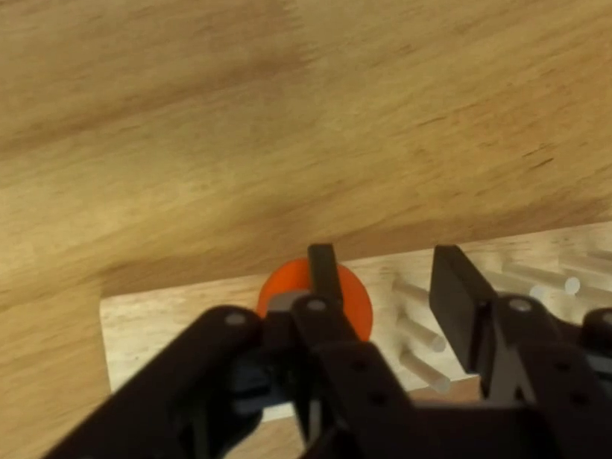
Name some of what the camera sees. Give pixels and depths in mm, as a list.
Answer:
- wooden board (164, 324): 188 mm

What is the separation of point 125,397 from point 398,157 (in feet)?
0.50

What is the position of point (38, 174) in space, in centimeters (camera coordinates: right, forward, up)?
(-9.0, 18.1, 1.9)

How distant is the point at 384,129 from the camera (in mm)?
214

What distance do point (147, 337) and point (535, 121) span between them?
177 millimetres

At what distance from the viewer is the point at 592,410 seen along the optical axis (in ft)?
0.29

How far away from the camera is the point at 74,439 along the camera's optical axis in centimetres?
8.4

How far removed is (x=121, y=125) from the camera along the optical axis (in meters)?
0.19

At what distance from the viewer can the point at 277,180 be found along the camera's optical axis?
8.02 inches

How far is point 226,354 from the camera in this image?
4.19 inches

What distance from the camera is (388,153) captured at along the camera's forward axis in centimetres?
21.5

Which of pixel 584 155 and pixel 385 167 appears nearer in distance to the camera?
pixel 385 167

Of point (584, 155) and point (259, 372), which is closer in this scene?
point (259, 372)

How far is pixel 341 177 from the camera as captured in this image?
21.0cm

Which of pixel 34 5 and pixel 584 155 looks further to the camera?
pixel 584 155

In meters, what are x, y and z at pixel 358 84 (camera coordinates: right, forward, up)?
(0.020, 0.209, 0.056)

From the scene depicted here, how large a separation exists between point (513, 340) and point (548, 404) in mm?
23
